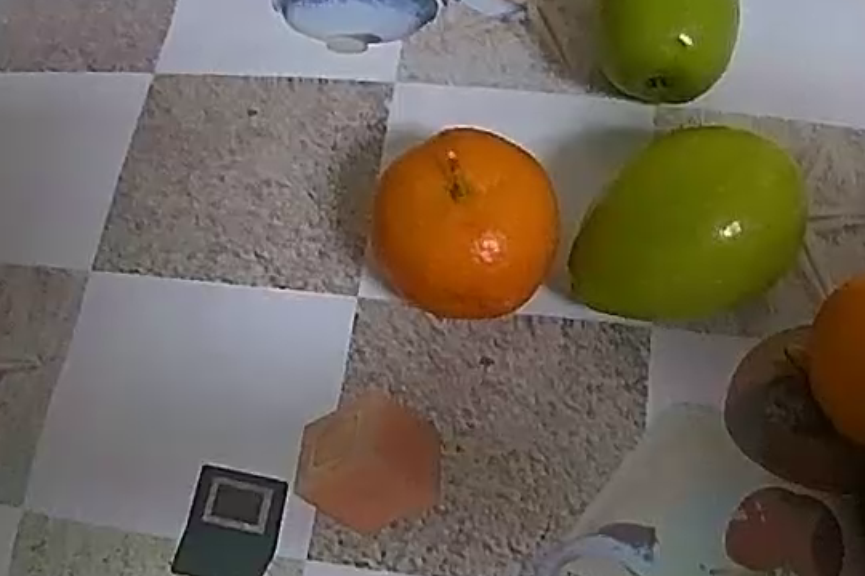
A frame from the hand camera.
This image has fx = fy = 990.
If the photo were cut along a vertical line running between the green mango and the big orange at (465, 223), which piece would hold the green mango, the left or right one?
right
In image pixel coordinates, with x growing rightward, does the green mango have a smaller x value than the big orange at (465, 223)?
no
